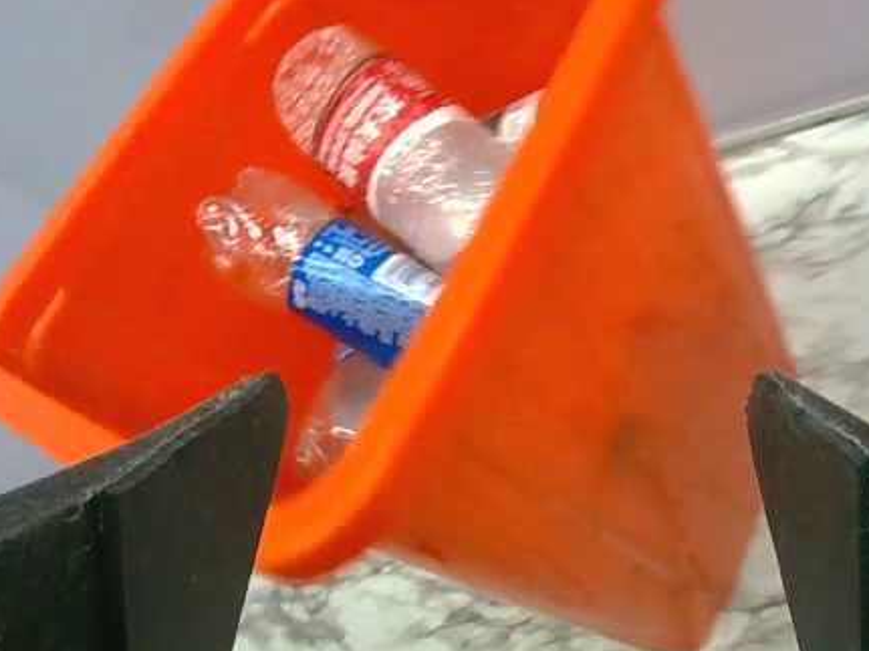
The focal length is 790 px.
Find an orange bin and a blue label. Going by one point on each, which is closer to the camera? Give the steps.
Orange bin: at (549, 456), depth: about 31.2 cm
Blue label: at (361, 289), depth: about 36.1 cm
Comparison: 31.2 < 36.1
Closer: orange bin
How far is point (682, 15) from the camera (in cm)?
63.7
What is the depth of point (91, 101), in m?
0.771
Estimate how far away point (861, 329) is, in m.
0.575
